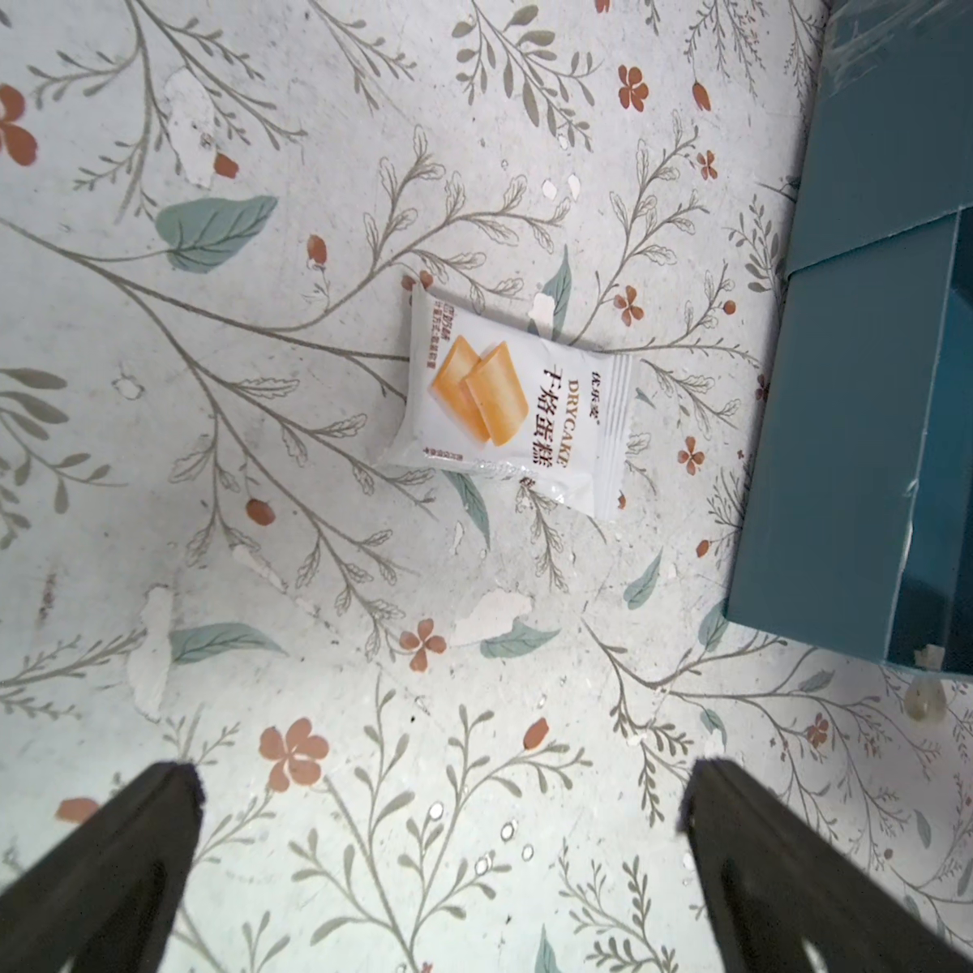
- how far is the hand from the drawer at (x=836, y=439) at the finger tips
In centimetres, please.
- 18.9 cm.
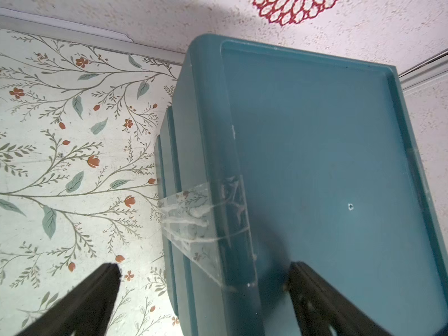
- how far is the hand from the lid at (x=315, y=160) at the finger tips
In centimetres, please.
- 8.7 cm.
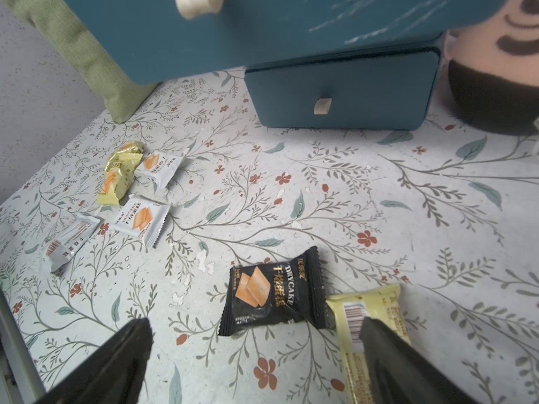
- how far is the hand from the yellow packet at (x=383, y=303) at the finger tips
In centimetres, please.
- 10.2 cm.
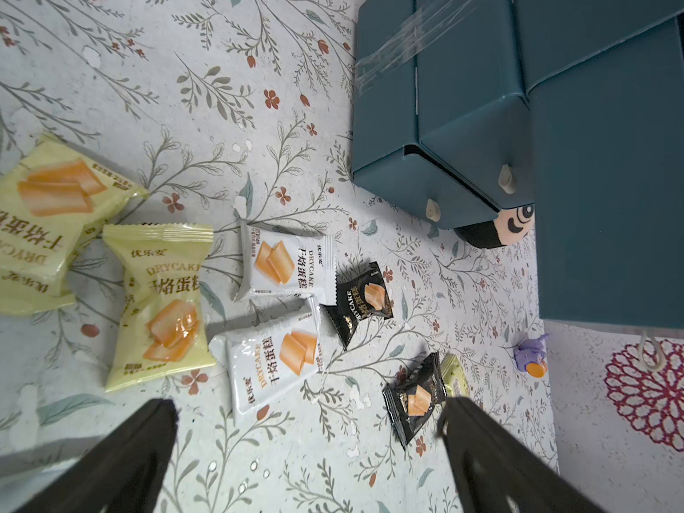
- how far is the hand from the yellow foil packet at (x=159, y=308) at the finger tips
In centimetres, please.
- 9.5 cm.
